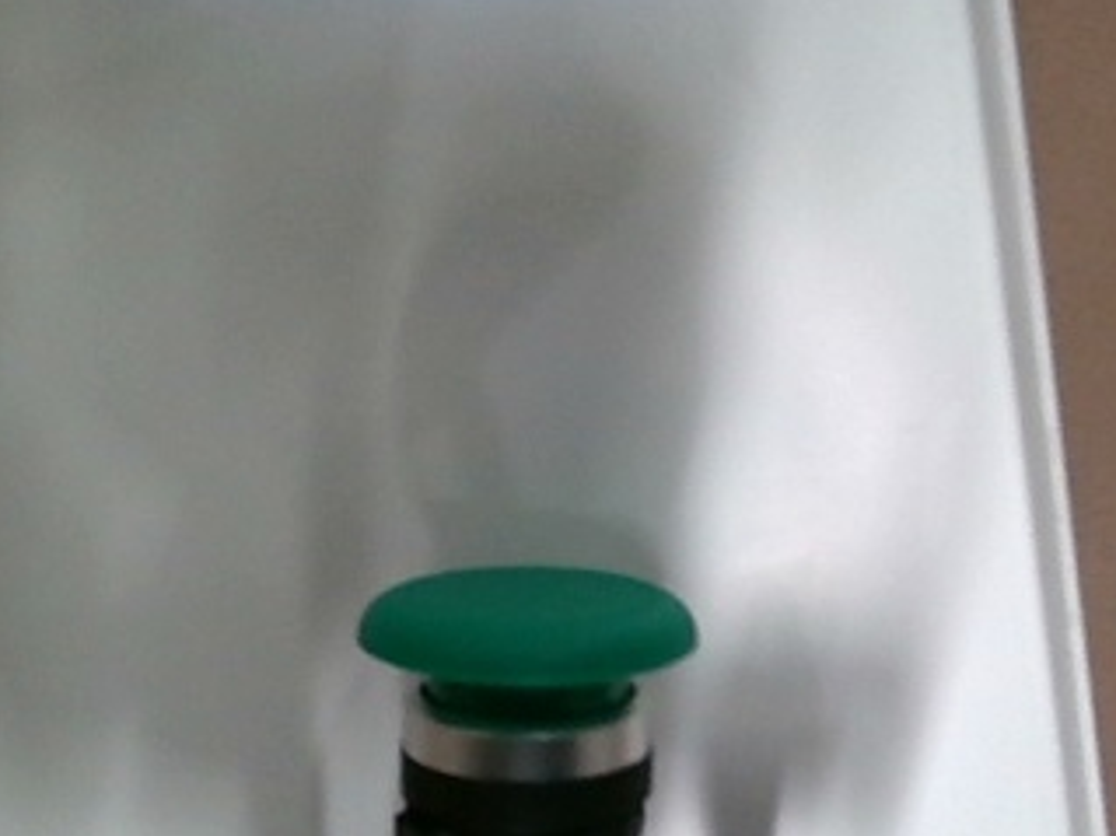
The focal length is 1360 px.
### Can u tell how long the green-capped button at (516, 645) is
about 3.7 cm

